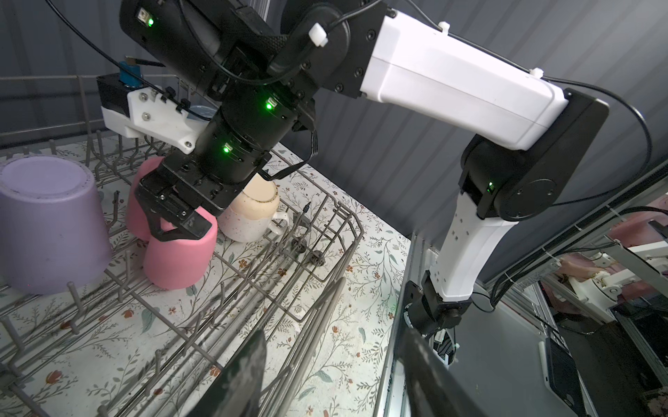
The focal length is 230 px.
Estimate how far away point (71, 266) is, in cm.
25.1
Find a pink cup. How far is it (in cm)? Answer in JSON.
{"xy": [177, 259], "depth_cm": 28.3}
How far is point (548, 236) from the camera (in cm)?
63.5
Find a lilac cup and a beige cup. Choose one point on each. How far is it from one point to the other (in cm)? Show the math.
Lilac cup: pixel (59, 232), depth ≈ 22.5 cm
Beige cup: pixel (244, 220), depth ≈ 38.1 cm
Difference in the image plane ≈ 11.9 cm
Depth difference = 38.1 - 22.5 = 15.6 cm
Total distance = sqrt(difference in the image plane^2 + depth difference^2) = sqrt(11.9^2 + 15.6^2) = 19.6 cm
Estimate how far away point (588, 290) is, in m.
0.974
